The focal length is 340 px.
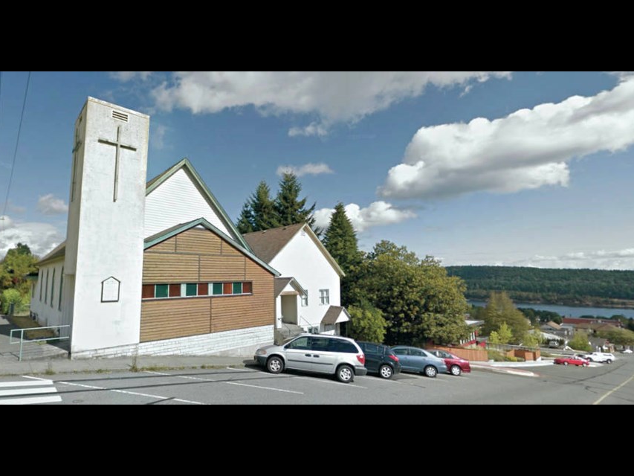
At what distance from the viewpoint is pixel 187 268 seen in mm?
16173

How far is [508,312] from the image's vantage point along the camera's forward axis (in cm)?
5972

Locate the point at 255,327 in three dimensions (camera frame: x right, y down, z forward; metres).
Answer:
(-3.39, 4.96, 19.04)

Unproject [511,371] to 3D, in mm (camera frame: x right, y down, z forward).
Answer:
(15422, 10571, 26699)

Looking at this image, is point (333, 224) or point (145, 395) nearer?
point (145, 395)

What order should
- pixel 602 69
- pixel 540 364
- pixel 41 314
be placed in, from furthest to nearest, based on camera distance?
pixel 540 364, pixel 41 314, pixel 602 69

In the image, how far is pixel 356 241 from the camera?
45.1m

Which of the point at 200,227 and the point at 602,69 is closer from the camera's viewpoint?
the point at 602,69

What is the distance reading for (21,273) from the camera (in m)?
35.5

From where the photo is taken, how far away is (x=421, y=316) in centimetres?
3043

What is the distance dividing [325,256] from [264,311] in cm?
1127

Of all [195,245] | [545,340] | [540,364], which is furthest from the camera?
[545,340]

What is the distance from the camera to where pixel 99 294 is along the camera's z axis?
13.1 meters

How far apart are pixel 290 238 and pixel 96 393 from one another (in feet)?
61.7

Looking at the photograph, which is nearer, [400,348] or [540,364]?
[400,348]

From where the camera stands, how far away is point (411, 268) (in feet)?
105

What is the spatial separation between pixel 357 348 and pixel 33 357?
11.2m

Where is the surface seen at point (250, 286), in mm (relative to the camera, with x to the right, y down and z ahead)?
(-3666, 2691, 18983)

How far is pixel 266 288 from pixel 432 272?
58.5ft

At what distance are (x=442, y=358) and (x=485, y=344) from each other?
32730mm

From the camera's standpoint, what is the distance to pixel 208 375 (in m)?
11.5

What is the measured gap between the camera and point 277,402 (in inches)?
321

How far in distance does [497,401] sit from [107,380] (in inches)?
486
